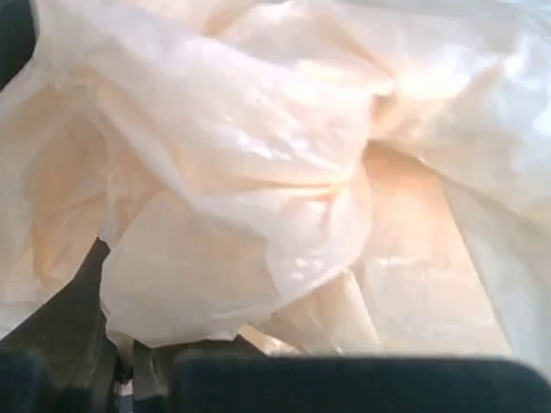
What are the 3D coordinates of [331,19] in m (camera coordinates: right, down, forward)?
(0.009, -0.030, 0.107)

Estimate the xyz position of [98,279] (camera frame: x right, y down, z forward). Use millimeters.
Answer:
(-29, 12, 105)

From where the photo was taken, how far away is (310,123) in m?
0.10

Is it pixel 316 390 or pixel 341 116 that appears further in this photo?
pixel 341 116

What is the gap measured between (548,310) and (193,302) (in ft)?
0.26

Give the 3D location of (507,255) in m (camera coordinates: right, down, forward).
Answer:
(0.044, 0.009, 0.138)

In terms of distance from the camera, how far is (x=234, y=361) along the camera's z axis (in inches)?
1.39

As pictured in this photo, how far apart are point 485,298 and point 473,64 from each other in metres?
0.05

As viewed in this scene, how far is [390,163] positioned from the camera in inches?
5.20

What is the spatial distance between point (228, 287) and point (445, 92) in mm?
51

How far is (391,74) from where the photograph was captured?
0.11 meters

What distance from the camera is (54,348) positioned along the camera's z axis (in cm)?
7.7

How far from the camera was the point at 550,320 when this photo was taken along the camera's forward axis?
0.455ft

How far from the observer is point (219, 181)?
96 millimetres

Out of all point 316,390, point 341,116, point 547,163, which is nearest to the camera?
point 316,390

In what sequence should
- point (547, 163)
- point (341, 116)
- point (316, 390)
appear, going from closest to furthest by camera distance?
point (316, 390) < point (341, 116) < point (547, 163)

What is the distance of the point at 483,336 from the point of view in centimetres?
13.7

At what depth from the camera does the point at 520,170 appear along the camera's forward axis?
0.13m

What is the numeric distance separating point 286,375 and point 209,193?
0.06 meters

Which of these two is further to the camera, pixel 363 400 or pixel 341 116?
pixel 341 116
